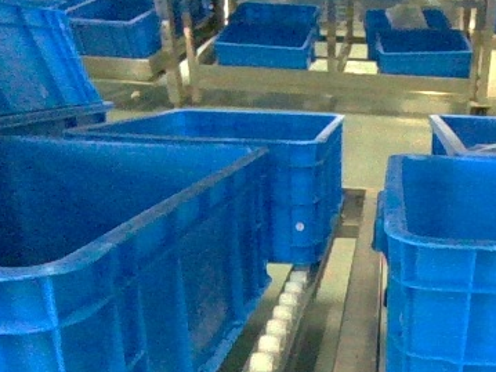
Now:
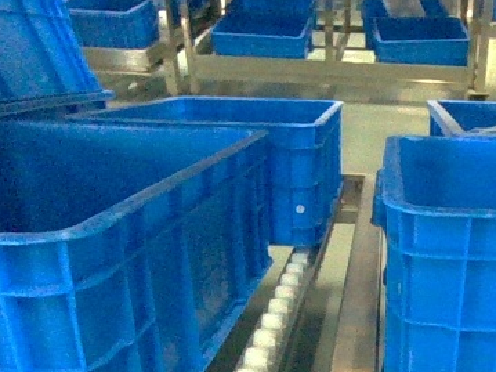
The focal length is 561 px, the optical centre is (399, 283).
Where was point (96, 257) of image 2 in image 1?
[83, 291]
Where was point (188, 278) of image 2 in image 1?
[182, 305]
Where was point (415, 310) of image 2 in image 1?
[416, 343]
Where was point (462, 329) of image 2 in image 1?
[465, 364]
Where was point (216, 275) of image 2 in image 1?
[212, 299]
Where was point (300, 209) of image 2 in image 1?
[300, 227]
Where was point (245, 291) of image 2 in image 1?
[242, 312]
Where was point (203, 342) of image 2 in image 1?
[198, 368]
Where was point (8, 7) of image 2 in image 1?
[8, 19]
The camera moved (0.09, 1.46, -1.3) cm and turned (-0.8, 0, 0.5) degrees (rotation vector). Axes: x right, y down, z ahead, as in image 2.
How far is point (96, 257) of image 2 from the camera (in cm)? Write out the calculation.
Match in image 1: (83, 291)
Lens distortion: small
Corrected for the turn = (83, 291) rotated by (0.8, 0, -0.5) degrees = (83, 286)
Parallax in y = 286 − 257 = 29 px
Pixels from centre = 286 − 283 = 3 px
Depth = (focal length × move down − pixels from centre × move ahead) / parallax = (561 × 1.46 − 3 × (-1.3)) / 29 = (819.06 − (-3.9)) / 29 = 822.96 / 29 = 28.4 cm
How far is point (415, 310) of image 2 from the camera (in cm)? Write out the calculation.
Match in image 1: (416, 343)
Lens distortion: small
Corrected for the turn = (416, 343) rotated by (0.8, 0, -0.5) degrees = (416, 335)
Parallax in y = 335 − 310 = 25 px
Pixels from centre = 335 − 283 = 52 px
Depth = (focal length × move down − pixels from centre × move ahead) / parallax = (561 × 1.46 − 52 × (-1.3)) / 25 = (819.06 − (-67.6)) / 25 = 886.66 / 25 = 35.5 cm
